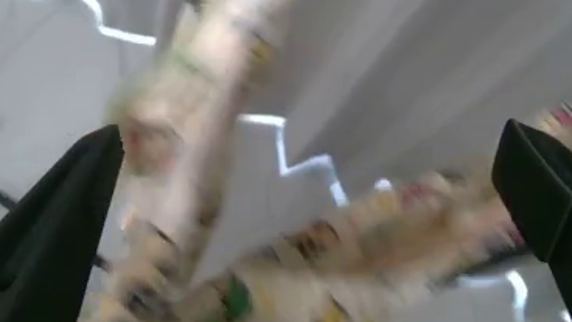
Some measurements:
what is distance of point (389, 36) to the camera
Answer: ~0.95 metres
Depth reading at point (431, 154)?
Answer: ~1.15 metres
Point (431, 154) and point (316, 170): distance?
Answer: ~0.33 metres
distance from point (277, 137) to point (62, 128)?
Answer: ~0.54 metres
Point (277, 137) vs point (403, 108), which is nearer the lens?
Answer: point (403, 108)
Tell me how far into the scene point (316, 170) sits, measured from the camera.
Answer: ~1.37 metres
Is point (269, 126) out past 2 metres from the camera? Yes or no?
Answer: no
